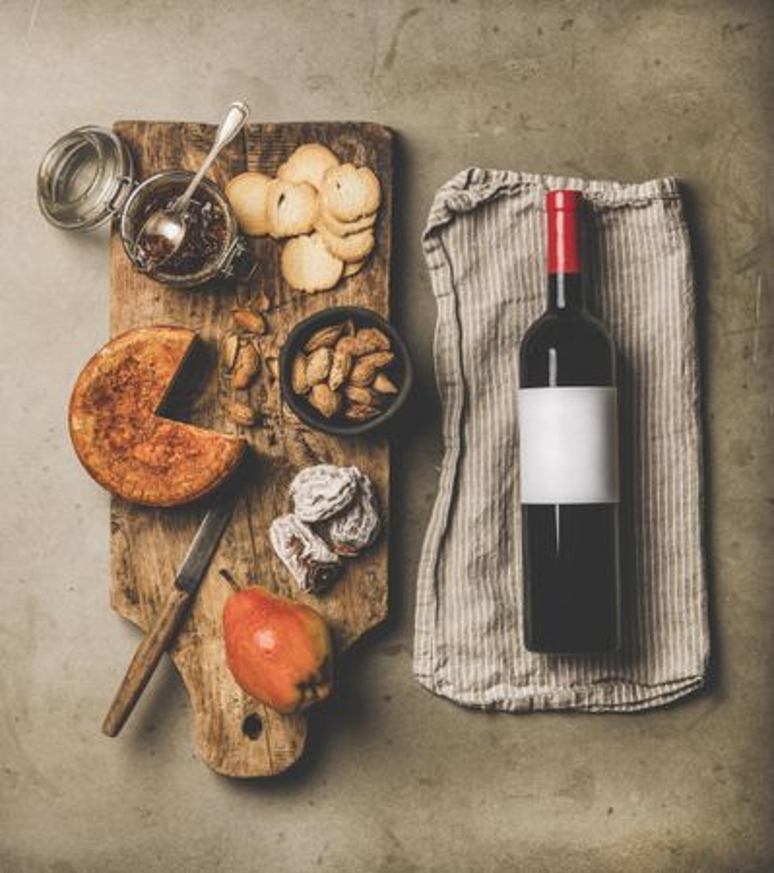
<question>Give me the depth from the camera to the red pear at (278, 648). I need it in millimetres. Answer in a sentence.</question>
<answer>Along the camera's viewing axis, the red pear at (278, 648) is 964 millimetres out.</answer>
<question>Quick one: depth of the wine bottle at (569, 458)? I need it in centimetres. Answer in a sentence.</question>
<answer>Along the camera's viewing axis, the wine bottle at (569, 458) is 95.9 centimetres out.</answer>
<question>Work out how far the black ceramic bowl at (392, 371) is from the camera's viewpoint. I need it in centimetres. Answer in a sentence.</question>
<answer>The z-distance from the camera to the black ceramic bowl at (392, 371) is 99.5 centimetres.</answer>
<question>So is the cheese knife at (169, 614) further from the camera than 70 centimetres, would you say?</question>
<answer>yes</answer>
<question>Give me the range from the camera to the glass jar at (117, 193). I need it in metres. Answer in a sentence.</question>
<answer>Measured from the camera, the glass jar at (117, 193) is 1.028 metres away.</answer>
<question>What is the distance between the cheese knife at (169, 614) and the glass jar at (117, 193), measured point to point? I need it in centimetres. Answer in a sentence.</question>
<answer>In the real scene, the cheese knife at (169, 614) and the glass jar at (117, 193) are separated by 29.0 centimetres, point to point.</answer>
